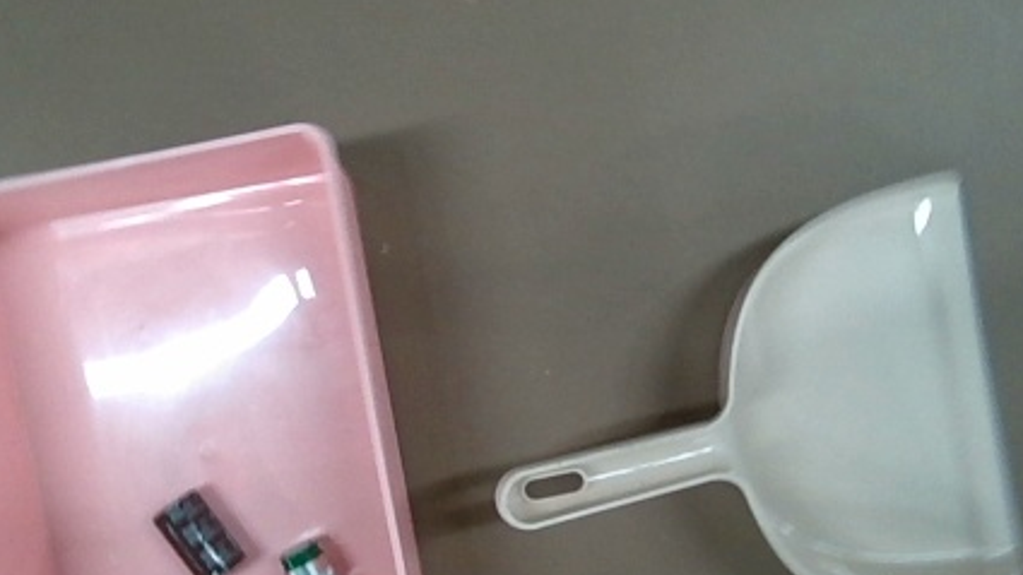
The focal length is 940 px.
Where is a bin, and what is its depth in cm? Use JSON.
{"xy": [186, 304], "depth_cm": 54.5}
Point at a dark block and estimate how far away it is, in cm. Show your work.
Position in the image: (200, 535)
Edges: (173, 501), (228, 574)
Apparent size = sqrt((228 - 173)^2 + (574 - 501)^2) = 91 px
Real size ≈ 5.3 cm
Distance from the camera = focal length * real size / apparent size = 940 * 5.3 / 91 = 54.7 cm
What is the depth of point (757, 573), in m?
0.544
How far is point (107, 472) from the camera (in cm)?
55.5
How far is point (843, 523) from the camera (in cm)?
53.6
